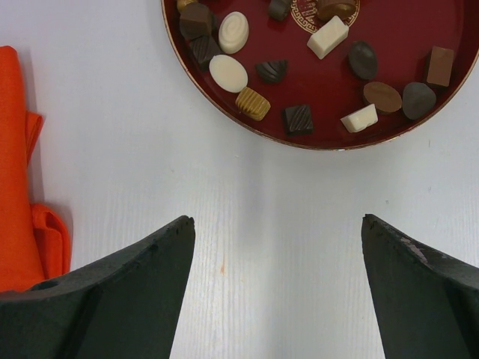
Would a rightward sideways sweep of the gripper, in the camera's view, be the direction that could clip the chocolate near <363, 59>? Yes
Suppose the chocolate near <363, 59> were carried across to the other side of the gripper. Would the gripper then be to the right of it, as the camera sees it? Yes
